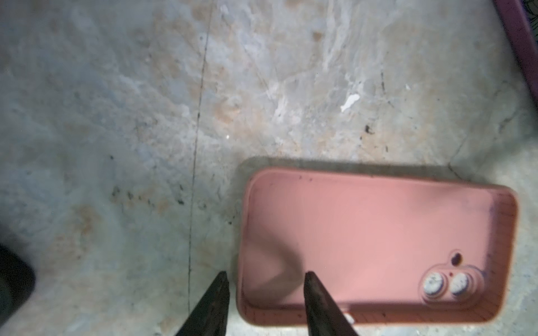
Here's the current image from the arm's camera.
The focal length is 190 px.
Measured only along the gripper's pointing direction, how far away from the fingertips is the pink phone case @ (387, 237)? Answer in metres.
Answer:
0.015 metres.
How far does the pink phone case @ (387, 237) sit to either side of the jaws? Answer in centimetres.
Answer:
It comes to 6.8 centimetres to the right.
